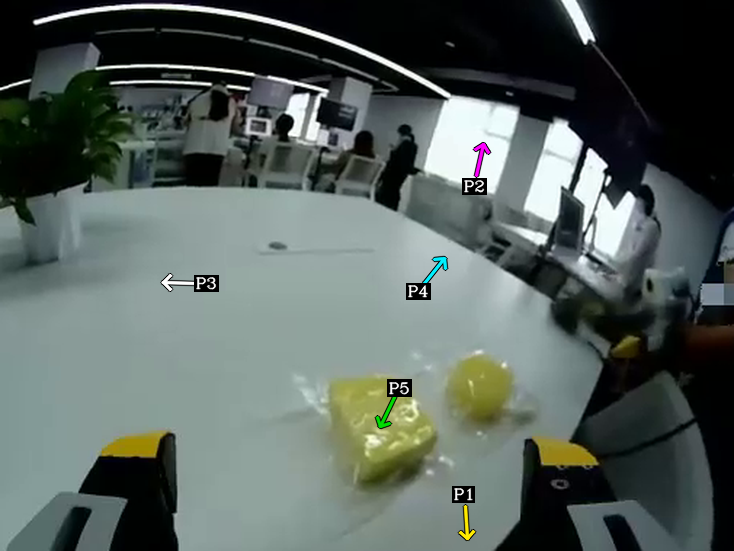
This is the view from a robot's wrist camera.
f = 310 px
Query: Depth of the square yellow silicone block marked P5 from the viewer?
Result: Around 22.3cm.
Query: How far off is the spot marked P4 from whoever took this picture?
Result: Around 84.6cm.
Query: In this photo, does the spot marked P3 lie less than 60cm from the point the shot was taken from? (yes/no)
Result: Yes.
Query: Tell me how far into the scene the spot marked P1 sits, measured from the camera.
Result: Around 17.0cm.
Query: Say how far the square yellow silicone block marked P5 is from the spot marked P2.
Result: Around 538.5cm.
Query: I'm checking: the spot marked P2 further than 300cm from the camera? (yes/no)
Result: Yes.
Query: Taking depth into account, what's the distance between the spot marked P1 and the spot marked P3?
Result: Around 47.8cm.
